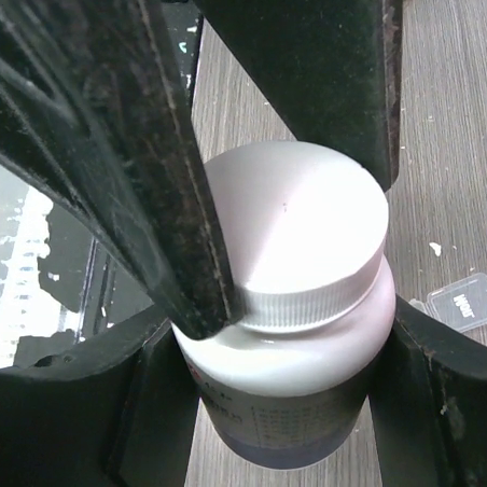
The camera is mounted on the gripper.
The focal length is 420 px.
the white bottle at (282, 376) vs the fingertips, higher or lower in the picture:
Lower
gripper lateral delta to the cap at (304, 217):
Right 5 millimeters
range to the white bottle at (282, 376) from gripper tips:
70 millimeters
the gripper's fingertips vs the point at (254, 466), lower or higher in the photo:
Higher
